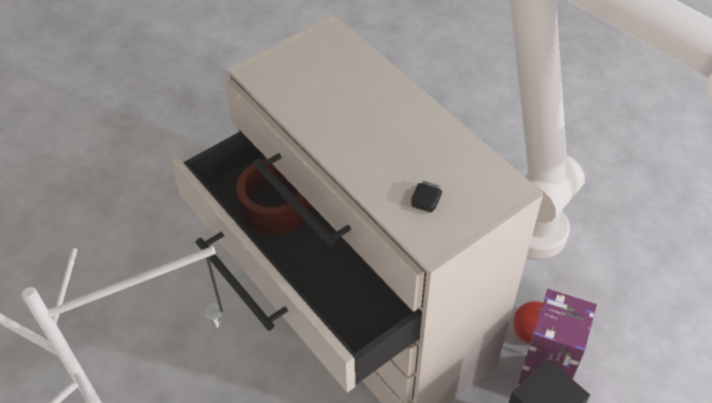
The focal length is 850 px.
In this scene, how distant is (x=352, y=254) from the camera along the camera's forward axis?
3.748ft

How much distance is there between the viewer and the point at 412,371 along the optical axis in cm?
112.3

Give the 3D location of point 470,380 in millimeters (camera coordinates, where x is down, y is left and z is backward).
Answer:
(271, -173, -1285)

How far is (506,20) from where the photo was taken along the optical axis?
183.1cm

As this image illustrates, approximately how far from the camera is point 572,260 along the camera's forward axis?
1449 millimetres

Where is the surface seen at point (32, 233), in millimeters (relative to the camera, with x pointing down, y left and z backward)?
(55, 562, -1497)

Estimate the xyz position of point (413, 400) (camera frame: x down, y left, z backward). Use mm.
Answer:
(281, -81, -1198)

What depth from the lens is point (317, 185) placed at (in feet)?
3.395

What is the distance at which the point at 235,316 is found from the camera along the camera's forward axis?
139.0 centimetres

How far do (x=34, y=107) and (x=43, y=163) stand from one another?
152 mm

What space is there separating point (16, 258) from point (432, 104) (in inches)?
31.76

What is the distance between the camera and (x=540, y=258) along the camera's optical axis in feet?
4.749

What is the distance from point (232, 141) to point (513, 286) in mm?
434

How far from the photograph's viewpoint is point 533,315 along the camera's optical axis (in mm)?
1311

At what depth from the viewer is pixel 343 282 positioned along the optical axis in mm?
1115
